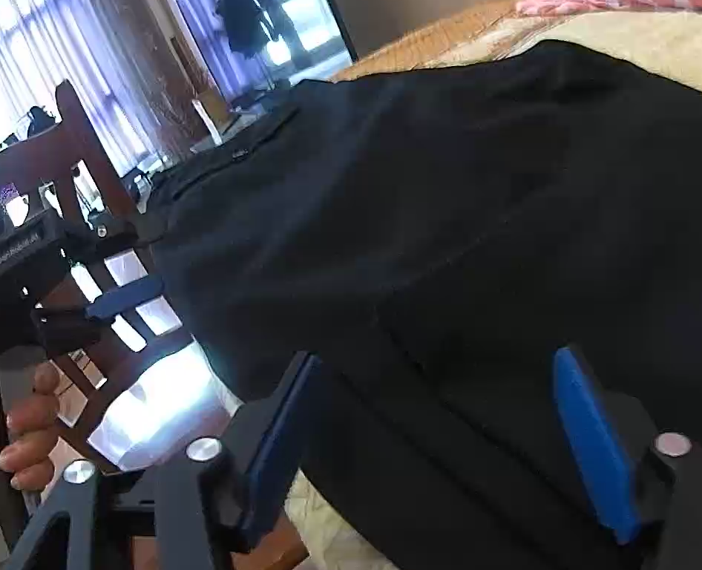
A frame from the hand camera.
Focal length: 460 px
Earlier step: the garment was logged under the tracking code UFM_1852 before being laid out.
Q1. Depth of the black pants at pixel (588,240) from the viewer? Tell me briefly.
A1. Close to 14.8 cm.

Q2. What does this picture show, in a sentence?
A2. It shows two grippers with blue pads at work around a black garment laid out on a pale cloth, in a room with a wooden chair and curtains.

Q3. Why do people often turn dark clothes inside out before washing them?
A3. It helps protect the outer side from fading and rubbing.

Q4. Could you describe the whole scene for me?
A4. A dark piece of clothing is spread out over a pale cloth, with the blue-padded jaws of a gripper reaching in from the bottom. On the left, a hand holds another gripper at the edge of the garment, in front of a wooden chair. Bright light comes through sheer curtains in the background.

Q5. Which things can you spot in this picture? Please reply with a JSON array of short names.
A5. ["black garment", "wooden chair", "gripper with blue pads", "second gripper held by a hand", "sheer curtains", "pale cloth"]

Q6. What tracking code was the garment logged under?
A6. UFM_1852

